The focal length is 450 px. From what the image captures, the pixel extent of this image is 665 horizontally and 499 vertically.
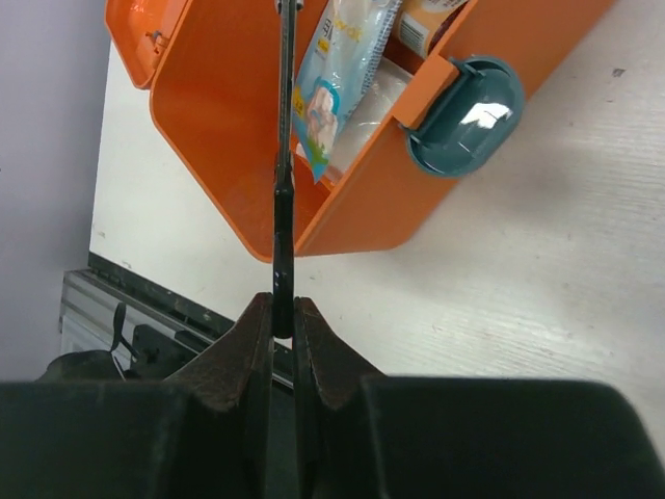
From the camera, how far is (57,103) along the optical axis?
0.54m

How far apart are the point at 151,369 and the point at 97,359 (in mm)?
111

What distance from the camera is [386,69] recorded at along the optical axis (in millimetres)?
295

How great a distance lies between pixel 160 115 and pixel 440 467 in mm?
285

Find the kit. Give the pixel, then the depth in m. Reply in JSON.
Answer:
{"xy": [219, 136], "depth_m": 0.301}

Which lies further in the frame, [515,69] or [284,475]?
[284,475]

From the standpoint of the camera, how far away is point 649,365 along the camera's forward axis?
0.789 ft

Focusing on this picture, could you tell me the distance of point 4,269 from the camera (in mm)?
535

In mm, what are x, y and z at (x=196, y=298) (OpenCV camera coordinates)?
(-137, 50, 444)

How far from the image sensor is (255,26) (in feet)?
0.95

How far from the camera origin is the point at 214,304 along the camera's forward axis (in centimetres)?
42.8

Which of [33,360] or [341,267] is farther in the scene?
[33,360]

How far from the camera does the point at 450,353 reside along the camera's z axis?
0.30 meters

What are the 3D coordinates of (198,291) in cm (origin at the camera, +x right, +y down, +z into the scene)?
(-13.4, 4.2, 44.0)

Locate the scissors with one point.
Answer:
(283, 156)

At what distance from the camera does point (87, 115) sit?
573 millimetres

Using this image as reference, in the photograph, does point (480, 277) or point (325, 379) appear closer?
point (325, 379)

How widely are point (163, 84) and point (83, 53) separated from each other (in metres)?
0.39

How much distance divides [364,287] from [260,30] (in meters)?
0.19
